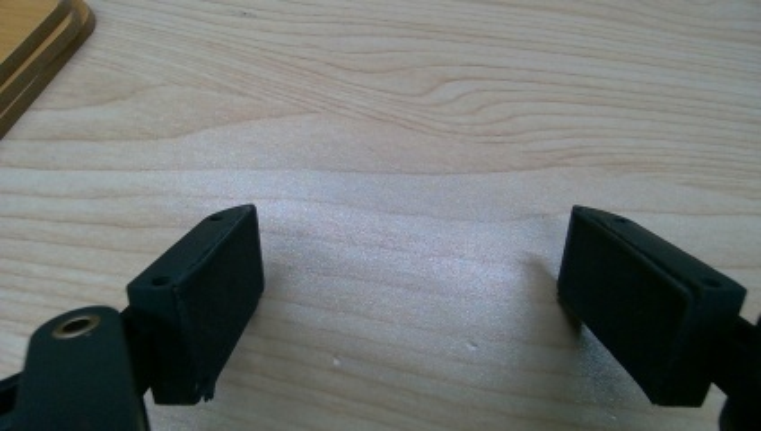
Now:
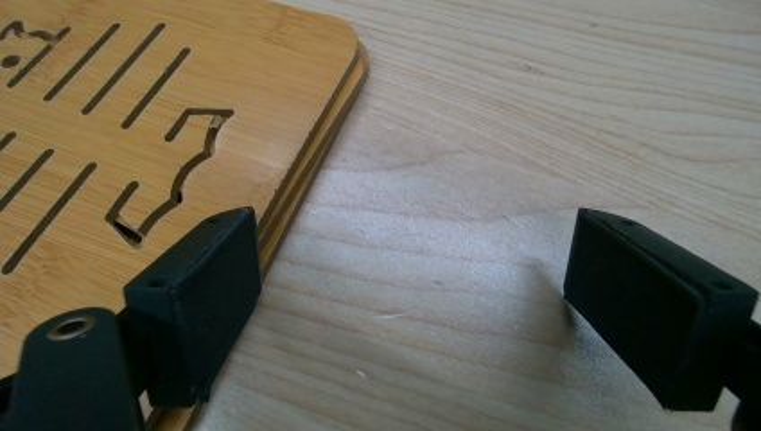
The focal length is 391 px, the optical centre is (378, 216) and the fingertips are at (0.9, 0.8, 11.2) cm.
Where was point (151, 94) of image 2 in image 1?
out of view
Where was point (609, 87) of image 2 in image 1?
[311, 22]
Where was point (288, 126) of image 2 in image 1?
out of view
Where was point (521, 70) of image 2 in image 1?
[236, 16]
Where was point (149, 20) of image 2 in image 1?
out of view
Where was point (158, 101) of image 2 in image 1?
out of view
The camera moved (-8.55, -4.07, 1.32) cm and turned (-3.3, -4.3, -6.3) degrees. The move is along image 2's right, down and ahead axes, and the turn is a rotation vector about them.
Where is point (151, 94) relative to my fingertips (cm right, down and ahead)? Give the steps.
In image 1: out of view, so can't triangulate
Estimated depth ~ 12.6 cm
Right of the camera = (x - centre x) * depth / focal length = (151 - 378) * 12.6 / 391 = -7.3 cm
Down from the camera = (y - centre y) * depth / focal length = (94 - 216) * 12.6 / 391 = -3.9 cm
From the fingertips = (right, down, depth) - fingertips = (-7.3, -3.9, 12.6) - (0.9, 0.8, 11.2) = (-8.2, -4.7, 1.4) cm
Is that point where the fingertips would close? no
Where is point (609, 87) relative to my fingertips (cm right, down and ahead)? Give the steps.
In image 1: (311, 22)
Lens distortion: small
Corrected for the turn = (311, 22) rotated by (3.3, 4.3, 6.3) degrees = (363, -10)
Disparity in x = 363 - 609 = -246 px
Pixels from centre = 363 - 378 = -15 px
Depth = (focal length * move right - pixels from centre * move ahead) / disparity = (391 * (-8.55) - (-15) * 1.32) / (-246) = (-3343.05 - (-19.8)) / (-246) = -3323.25 / (-246) = 13.5 cm
Right of the camera = (x - centre x) * depth / focal length = (609 - 378) * 13.5 / 391 = 8.0 cm
Down from the camera = (y - centre y) * depth / focal length = (87 - 216) * 13.5 / 391 = -4.5 cm
From the fingertips = (right, down, depth) - fingertips = (8.0, -4.5, 13.5) - (0.9, 0.8, 11.2) = (7.1, -5.3, 2.3) cm
Is that point where the fingertips would close? no
